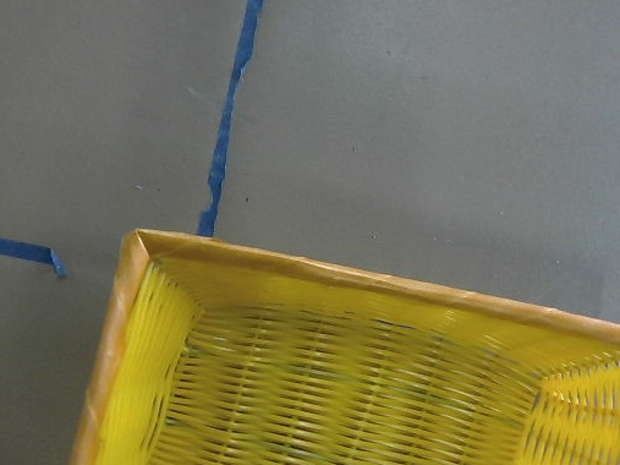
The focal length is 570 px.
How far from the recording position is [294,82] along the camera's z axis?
358mm

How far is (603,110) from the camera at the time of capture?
368 millimetres

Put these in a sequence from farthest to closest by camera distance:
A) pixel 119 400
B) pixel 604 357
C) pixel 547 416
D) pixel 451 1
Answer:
1. pixel 451 1
2. pixel 547 416
3. pixel 604 357
4. pixel 119 400

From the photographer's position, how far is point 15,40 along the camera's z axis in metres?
0.350

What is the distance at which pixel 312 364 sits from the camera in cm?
34.2

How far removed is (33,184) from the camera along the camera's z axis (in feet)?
1.140

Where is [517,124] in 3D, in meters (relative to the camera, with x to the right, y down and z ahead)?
(0.135, -0.070, 0.365)

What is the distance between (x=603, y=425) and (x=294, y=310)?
0.183 metres

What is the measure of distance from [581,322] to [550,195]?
0.101 m

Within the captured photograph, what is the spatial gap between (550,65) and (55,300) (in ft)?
1.140

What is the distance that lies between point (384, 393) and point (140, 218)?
0.604ft

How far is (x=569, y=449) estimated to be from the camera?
326 millimetres

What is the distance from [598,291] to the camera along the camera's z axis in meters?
0.364

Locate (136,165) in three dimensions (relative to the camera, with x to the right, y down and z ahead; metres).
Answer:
(-0.108, -0.042, 0.351)

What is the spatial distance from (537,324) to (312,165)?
0.160 m

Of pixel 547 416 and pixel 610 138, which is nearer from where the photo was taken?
pixel 547 416

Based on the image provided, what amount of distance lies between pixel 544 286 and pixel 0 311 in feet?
1.109

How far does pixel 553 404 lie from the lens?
341mm

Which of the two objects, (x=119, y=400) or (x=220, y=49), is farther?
(x=220, y=49)

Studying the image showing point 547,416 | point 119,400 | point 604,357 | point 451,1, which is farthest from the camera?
point 451,1

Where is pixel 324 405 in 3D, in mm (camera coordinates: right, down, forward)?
(9, 104, 342)

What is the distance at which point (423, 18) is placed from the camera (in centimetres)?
36.4
